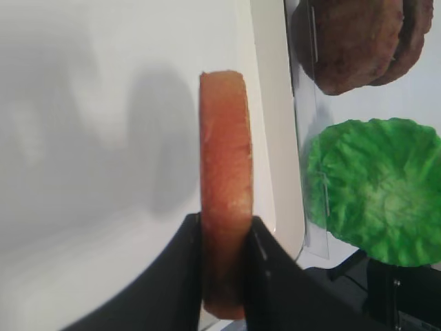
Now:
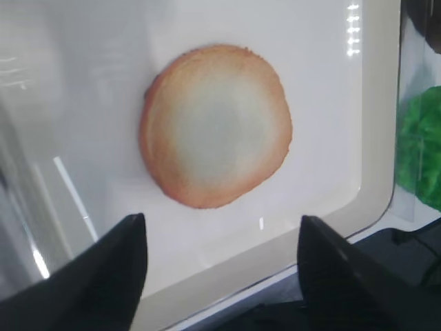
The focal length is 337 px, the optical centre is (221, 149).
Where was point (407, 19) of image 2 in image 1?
[297, 66]
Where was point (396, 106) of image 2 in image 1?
[297, 145]
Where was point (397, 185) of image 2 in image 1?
[311, 223]
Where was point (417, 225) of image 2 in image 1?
[334, 263]
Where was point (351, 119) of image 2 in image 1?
[258, 160]
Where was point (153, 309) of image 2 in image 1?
out of view
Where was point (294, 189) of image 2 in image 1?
hidden
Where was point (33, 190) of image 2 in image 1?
out of view
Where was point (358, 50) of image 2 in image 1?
[256, 94]
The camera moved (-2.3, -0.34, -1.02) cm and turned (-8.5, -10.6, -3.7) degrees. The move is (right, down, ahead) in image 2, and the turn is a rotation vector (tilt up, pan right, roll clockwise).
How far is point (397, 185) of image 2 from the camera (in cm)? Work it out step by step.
Same point in image 1: (311, 223)
Lens distortion: small
Corrected for the turn = (311, 223) rotated by (8.5, 10.6, 3.7) degrees = (375, 183)
Shift in x = 375 - 397 = -22 px
Pixels from centre = 375 - 221 = 154 px
Depth = (focal length * move right - pixels from centre * move ahead) / shift = (337 * (-2.3) - 154 * (-1.02)) / (-22) = (-775.1 - (-157.08)) / (-22) = -618.02 / (-22) = 28.1 cm
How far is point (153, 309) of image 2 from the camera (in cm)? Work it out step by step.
Same point in image 1: out of view, so can't triangulate
Depth by eye ~ 21.7 cm
